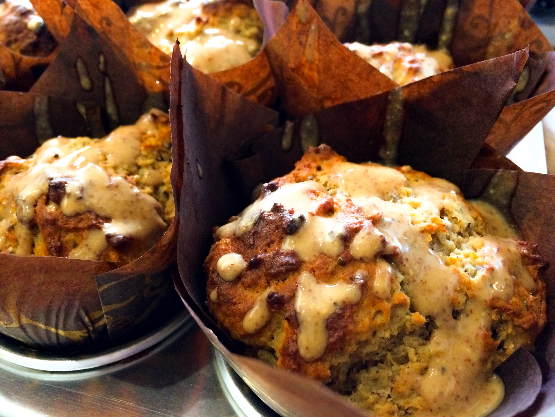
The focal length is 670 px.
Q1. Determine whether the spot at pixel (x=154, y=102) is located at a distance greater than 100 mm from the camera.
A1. Yes

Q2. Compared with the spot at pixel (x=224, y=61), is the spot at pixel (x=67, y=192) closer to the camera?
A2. Yes

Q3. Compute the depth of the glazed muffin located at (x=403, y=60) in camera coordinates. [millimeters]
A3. About 288 mm

